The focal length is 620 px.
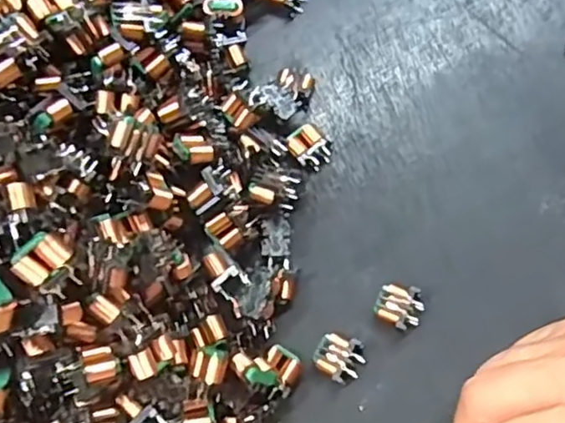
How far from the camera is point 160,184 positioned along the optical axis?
0.936 ft

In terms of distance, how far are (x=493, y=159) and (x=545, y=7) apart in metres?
0.11

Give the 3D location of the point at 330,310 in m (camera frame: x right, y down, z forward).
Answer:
(0.025, 0.051, 0.318)

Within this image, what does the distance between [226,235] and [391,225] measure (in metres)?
0.09

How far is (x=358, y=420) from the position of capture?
304 mm

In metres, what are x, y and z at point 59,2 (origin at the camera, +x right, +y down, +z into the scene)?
(-0.100, -0.094, 0.284)

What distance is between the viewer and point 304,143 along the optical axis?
333 millimetres

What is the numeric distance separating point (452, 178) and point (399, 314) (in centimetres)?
8.2

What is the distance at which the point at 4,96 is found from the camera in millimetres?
258

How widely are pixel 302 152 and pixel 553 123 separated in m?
0.14

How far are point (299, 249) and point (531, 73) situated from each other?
16.7cm

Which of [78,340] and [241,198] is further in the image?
[241,198]

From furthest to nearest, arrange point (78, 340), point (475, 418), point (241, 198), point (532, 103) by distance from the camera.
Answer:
point (532, 103) > point (241, 198) > point (78, 340) > point (475, 418)

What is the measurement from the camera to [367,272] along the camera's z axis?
0.32m

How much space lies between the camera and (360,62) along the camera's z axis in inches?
14.00

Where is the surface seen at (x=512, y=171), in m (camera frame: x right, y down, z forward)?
(0.126, -0.022, 0.332)

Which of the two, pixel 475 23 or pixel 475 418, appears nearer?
pixel 475 418

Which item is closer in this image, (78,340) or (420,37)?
(78,340)

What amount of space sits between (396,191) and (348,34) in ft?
0.33

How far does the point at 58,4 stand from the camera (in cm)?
28.4

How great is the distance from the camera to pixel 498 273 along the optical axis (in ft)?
1.05

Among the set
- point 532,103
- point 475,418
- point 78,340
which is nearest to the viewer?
point 475,418

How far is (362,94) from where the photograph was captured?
13.80 inches
